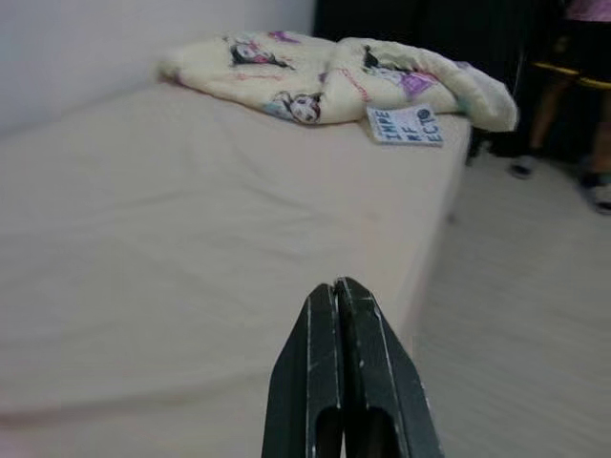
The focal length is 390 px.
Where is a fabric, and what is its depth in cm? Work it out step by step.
Location: (293, 76)
Opposite edges: (160, 66), (510, 96)
Span in the image = √((510 - 160)² + (96 - 66)²) = 351 px
True span ≈ 112.8 cm
Distance from the camera = focal length · true span / span in the image = 390 · 112.8 / 351 = 125.3 cm
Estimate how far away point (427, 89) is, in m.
1.19
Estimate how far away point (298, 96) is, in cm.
105.5
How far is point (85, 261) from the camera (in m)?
0.59
